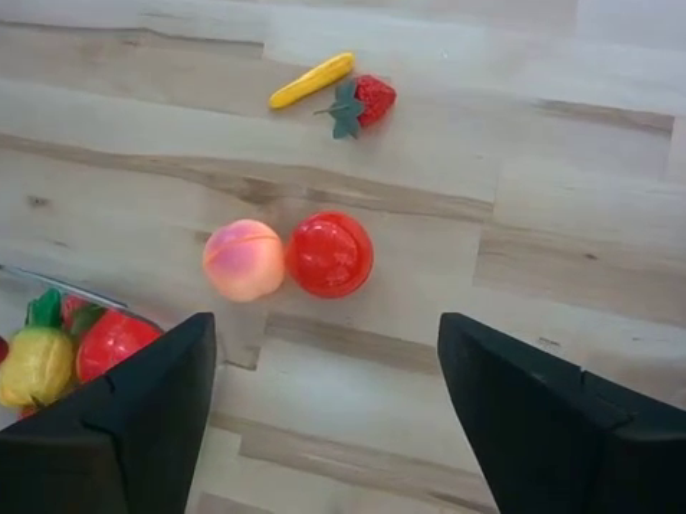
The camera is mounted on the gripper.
need width of the peach at [245, 252]
In millimetres, please. No need to be exact. Return JSON. -> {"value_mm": 50}
How wide is the red ball at [331, 249], for grasping purposes in millimetres? No need to be exact. Return JSON. -> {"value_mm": 54}
The red tomato at [120, 334] is how far from the camera in millimetres? No need to be exact. Return JSON. -> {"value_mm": 291}
